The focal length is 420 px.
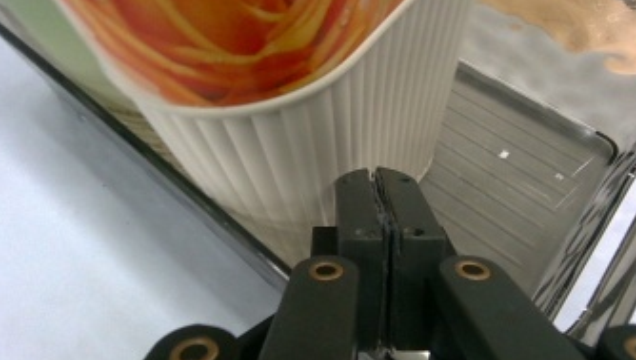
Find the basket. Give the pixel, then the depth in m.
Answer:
(513, 199), 0.180 m

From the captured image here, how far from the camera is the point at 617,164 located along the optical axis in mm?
174

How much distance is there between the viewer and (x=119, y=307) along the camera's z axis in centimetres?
17.4

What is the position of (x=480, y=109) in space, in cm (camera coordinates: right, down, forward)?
(8.1, -3.5, 20.2)

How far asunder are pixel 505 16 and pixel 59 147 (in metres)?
0.225

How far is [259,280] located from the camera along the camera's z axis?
174mm

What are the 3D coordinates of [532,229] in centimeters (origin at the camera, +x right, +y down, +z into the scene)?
(9.2, 2.1, 17.3)

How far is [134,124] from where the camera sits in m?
0.124

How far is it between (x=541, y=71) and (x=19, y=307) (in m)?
0.252

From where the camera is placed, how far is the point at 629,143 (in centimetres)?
17.6

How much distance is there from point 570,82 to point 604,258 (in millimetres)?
78

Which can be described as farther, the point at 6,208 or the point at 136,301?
the point at 6,208

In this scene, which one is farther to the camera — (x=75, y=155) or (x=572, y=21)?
(x=75, y=155)

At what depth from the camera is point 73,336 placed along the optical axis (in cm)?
17.0

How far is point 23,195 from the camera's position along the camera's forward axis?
20.4cm

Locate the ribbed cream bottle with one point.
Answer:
(315,141)

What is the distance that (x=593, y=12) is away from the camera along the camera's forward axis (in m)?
0.154

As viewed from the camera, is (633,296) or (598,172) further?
(598,172)

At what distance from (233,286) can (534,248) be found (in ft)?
0.415
